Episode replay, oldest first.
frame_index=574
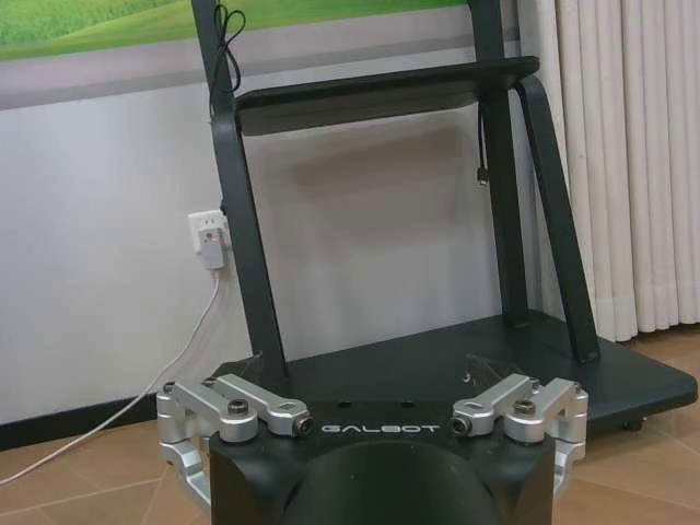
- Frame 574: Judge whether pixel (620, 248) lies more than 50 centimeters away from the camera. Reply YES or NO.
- YES
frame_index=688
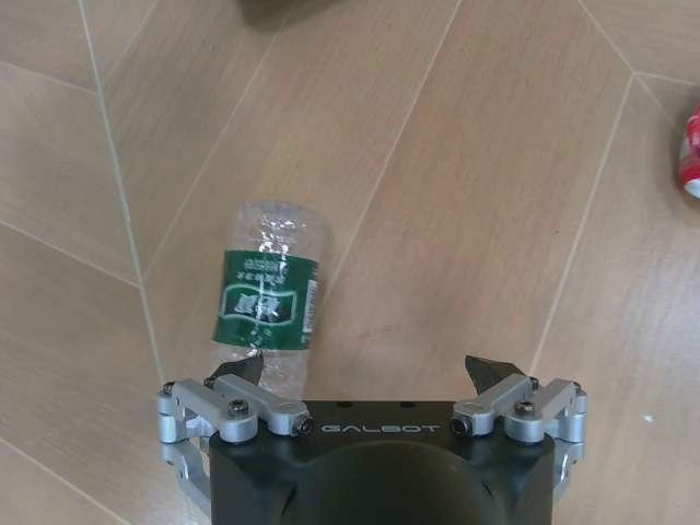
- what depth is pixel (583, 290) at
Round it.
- About 27 centimeters.
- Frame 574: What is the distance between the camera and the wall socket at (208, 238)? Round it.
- Roughly 88 centimeters.
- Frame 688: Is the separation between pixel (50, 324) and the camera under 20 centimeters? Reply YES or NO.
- NO
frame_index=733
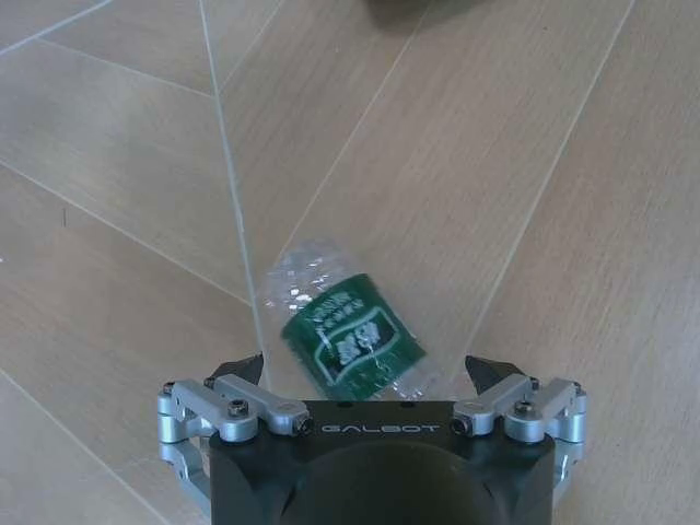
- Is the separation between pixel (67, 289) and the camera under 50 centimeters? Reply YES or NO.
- YES
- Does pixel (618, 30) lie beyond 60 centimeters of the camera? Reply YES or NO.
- NO
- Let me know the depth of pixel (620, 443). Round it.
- 22 centimeters, roughly.
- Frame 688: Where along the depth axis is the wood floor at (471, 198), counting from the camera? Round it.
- Its depth is about 30 centimeters.
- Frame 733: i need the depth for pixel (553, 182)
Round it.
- Around 27 centimeters.
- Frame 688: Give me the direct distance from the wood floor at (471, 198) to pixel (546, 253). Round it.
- Just about 6 centimeters.
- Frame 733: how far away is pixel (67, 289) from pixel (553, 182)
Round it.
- About 38 centimeters apart.
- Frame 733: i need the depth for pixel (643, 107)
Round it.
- It's about 27 centimeters away.
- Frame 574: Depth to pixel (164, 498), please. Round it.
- I'd say 68 centimeters.
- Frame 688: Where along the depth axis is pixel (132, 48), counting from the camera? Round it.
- Estimated at 40 centimeters.
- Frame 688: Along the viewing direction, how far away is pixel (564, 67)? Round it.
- Depth: 31 centimeters.
